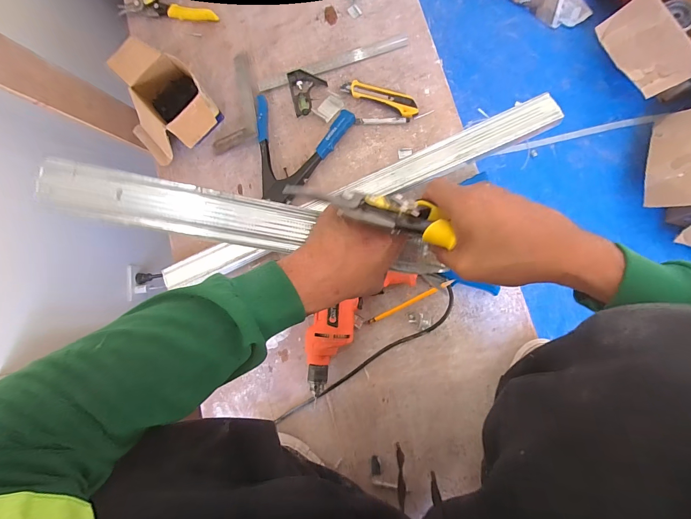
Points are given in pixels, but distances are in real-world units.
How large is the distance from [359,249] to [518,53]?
1398 millimetres

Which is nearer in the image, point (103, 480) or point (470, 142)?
point (103, 480)

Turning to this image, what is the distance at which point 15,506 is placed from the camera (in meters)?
0.158

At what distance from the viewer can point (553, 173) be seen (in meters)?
1.222

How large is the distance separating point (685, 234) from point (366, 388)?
123.2 cm

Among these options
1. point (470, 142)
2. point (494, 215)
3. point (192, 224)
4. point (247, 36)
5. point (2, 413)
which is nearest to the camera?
point (2, 413)

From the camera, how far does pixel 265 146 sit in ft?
2.034

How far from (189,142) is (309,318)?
37.9 centimetres

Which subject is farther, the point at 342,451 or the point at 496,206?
the point at 342,451

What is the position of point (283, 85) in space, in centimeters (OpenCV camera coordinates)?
(-12.2, -34.0, 64.1)

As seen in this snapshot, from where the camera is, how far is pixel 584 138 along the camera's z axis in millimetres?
1206

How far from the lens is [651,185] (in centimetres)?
108.4

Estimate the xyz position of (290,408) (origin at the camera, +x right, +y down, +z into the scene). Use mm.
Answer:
(-97, 264, 581)

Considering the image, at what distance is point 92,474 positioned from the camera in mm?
201

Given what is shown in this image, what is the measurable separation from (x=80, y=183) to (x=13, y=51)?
1.831 ft

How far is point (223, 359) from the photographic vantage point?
23.7 centimetres

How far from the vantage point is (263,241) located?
1.102ft

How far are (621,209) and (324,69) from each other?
1162mm

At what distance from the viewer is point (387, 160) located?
60.3 cm

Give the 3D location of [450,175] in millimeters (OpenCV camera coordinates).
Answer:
(183, -146, 574)

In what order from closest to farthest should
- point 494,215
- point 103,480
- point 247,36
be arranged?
point 103,480
point 494,215
point 247,36

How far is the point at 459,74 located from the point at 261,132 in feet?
3.301

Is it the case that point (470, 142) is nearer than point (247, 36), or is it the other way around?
point (470, 142)
